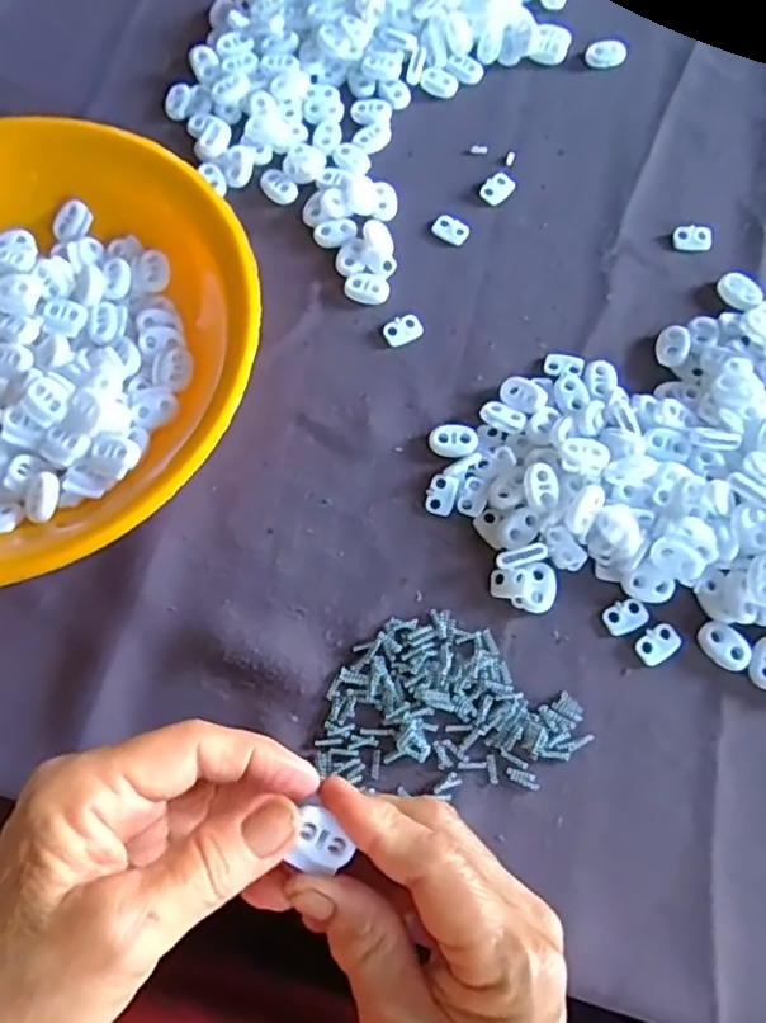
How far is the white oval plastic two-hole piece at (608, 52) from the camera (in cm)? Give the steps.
Opposite edges: (583, 54), (627, 54)
Physical size: about 2.5 cm
Size in the image = 627 - 583 = 44 px
Focal length: about 750 px
Distance = focal length * physical size / size in the image = 750 * 2.5 / 44 = 42.6 cm
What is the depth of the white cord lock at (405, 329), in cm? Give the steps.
Opposite edges: (384, 340), (419, 321)
Physical size: about 2.0 cm
Size in the image = sqrt((419 - 384)^2 + (340 - 321)^2) = 40 px
Distance = focal length * physical size / size in the image = 750 * 2.0 / 40 = 37.5 cm
